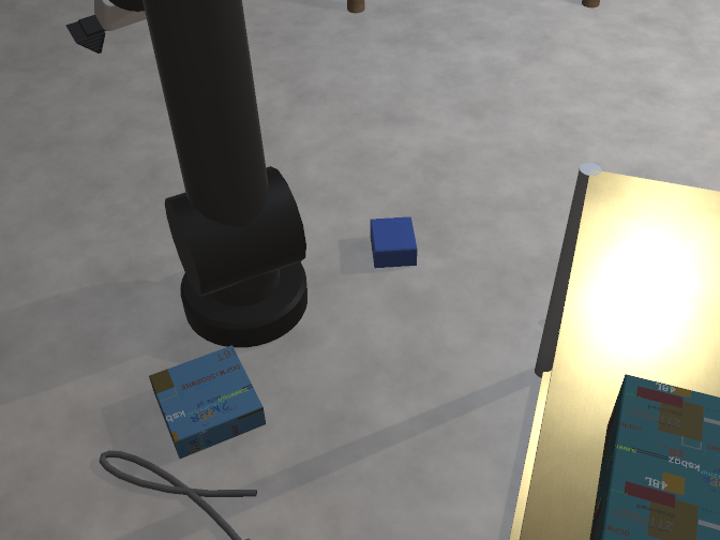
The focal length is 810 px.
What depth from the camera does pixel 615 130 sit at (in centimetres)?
105.4

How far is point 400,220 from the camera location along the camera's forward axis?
0.890 m

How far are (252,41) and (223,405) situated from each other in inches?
27.73

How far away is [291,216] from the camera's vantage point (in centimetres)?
73.8

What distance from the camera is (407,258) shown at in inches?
34.11

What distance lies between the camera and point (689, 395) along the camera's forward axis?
15.57 inches

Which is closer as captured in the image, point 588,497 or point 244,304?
point 588,497

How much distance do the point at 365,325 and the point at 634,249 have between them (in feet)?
1.101

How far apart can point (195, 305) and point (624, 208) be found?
1.374ft

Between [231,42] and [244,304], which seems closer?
[231,42]

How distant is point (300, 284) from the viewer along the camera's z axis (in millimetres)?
809

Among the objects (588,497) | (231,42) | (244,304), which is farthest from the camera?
(244,304)

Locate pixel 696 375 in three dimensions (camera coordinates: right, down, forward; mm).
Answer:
(193, 60, 463)

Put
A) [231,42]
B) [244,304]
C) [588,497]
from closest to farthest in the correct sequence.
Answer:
[588,497]
[231,42]
[244,304]

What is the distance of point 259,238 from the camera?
0.729m

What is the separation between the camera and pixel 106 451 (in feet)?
2.315

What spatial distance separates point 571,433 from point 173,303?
51.2cm

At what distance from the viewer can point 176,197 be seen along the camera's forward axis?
0.738 meters

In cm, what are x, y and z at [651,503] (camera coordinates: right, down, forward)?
(12.8, 10.2, 35.4)

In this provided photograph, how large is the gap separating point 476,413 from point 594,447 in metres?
0.310

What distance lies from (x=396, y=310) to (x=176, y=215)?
24.8 centimetres

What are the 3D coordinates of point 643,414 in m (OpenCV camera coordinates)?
(0.136, 0.069, 0.388)
